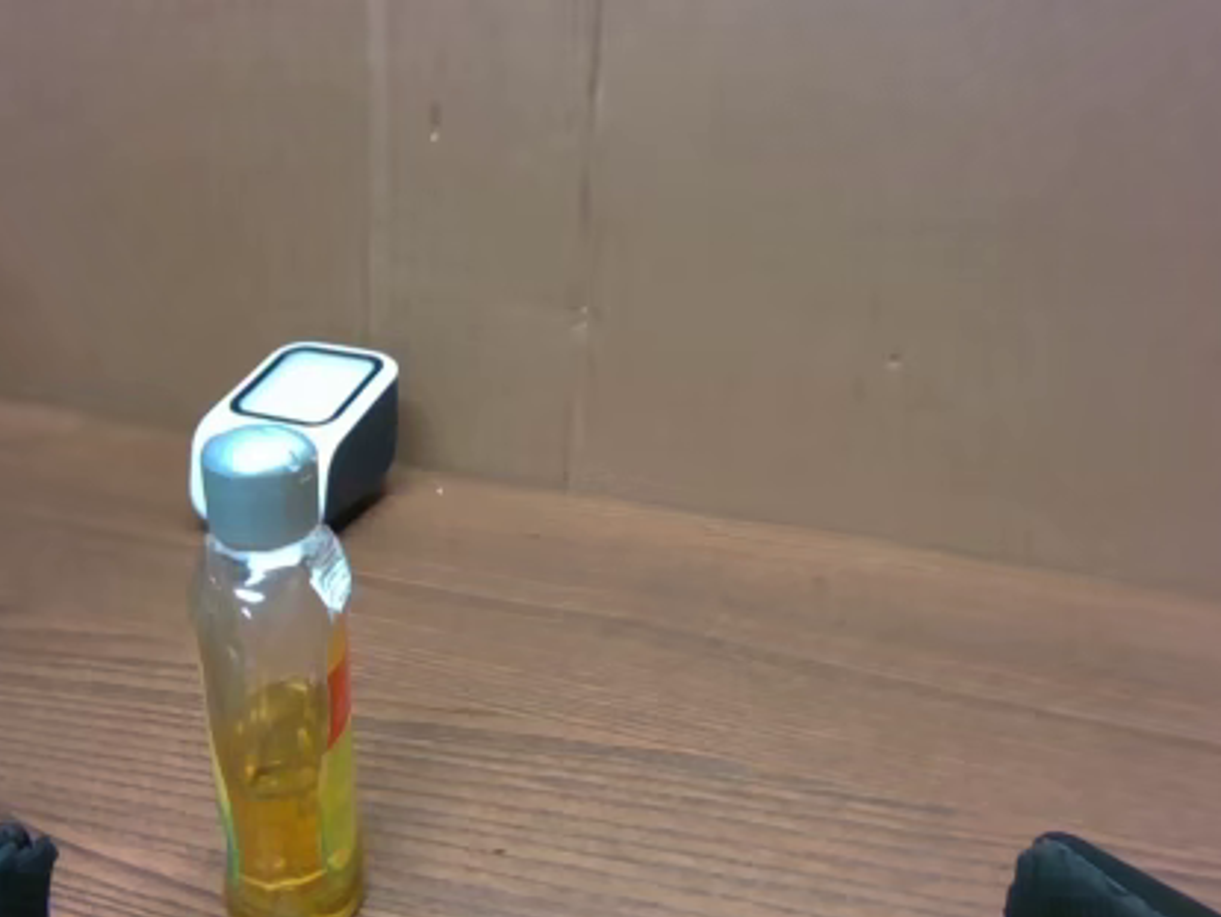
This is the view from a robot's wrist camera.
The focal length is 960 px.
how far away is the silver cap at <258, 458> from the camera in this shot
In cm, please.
25.3 cm
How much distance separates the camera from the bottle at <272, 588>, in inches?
10.2 in
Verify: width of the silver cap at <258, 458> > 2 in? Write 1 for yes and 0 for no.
0
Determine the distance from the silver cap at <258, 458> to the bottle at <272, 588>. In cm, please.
3.6 cm
